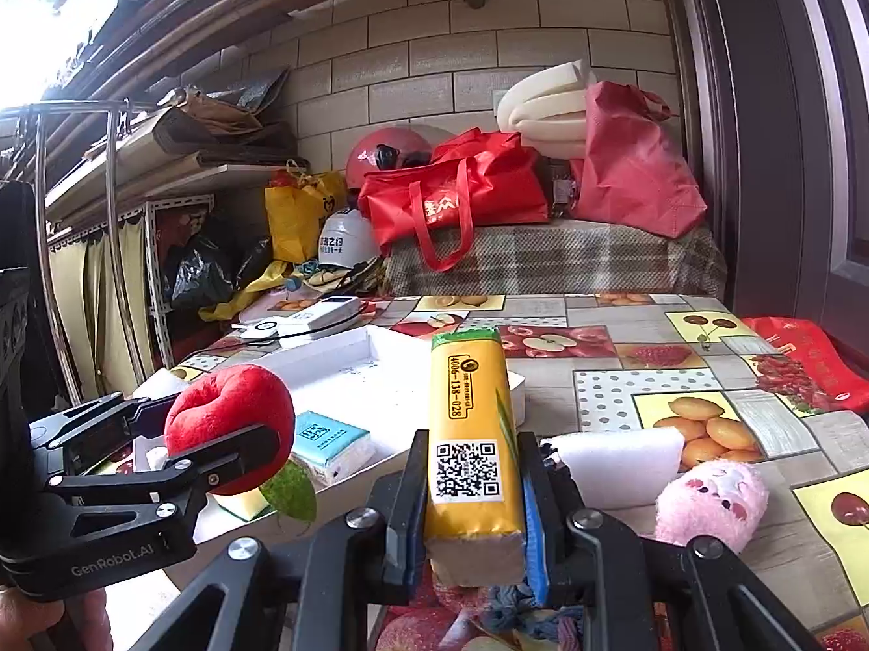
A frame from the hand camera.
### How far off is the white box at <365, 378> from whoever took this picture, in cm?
approximately 41 cm

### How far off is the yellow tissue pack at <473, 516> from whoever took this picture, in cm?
approximately 9 cm

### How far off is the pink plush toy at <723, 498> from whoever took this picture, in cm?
approximately 16 cm

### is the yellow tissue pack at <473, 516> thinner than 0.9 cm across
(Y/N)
N

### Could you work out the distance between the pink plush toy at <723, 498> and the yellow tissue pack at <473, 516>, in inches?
approximately 6 in

